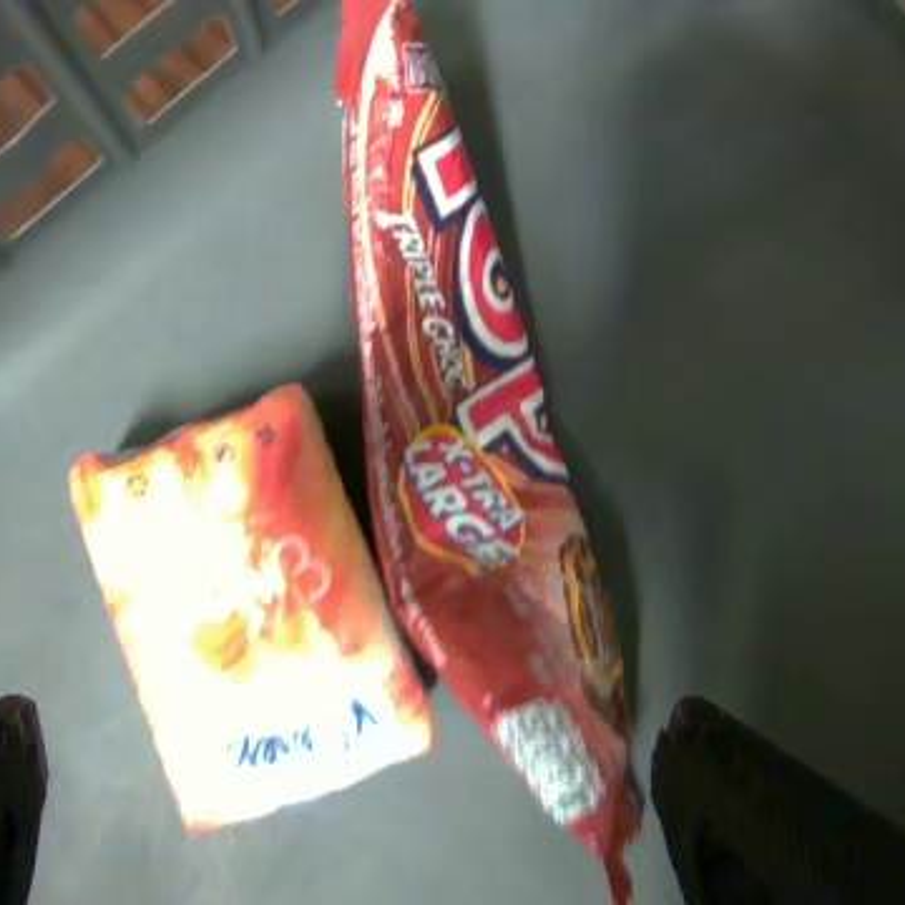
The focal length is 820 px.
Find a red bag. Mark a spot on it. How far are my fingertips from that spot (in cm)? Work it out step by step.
Where the fingertips would meet: at (341, 742), depth ≈ 9.5 cm
Red bag: at (496, 589), depth ≈ 15.6 cm
Ahead = object depth - fingertip depth = 15.6 - 9.5 = 6.1 cm
Right of the fingertips ≈ 2.9 cm
Down from the fingertips ≈ -0.8 cm
Straight-line distance = √(ahead² + right² + down²) = √(6.1² + 2.9² + (-0.8)²) = 6.8 cm
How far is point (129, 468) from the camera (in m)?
0.155
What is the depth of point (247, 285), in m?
0.188
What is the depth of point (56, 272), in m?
0.182
